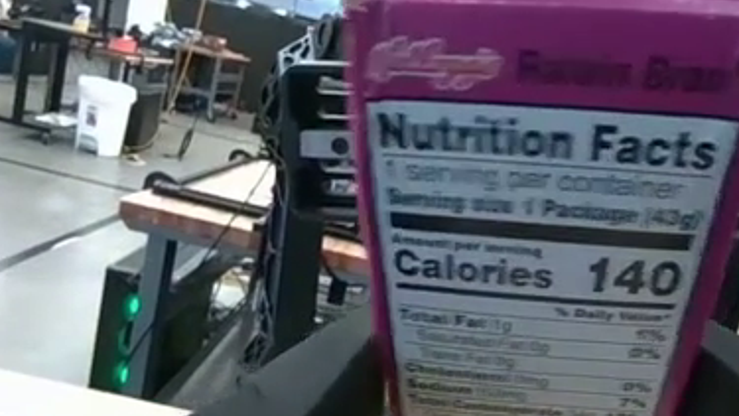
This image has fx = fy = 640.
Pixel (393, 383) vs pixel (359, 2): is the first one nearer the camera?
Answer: no
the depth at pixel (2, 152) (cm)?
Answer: around 515.6 cm
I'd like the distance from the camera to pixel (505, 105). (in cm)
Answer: around 6.7 cm
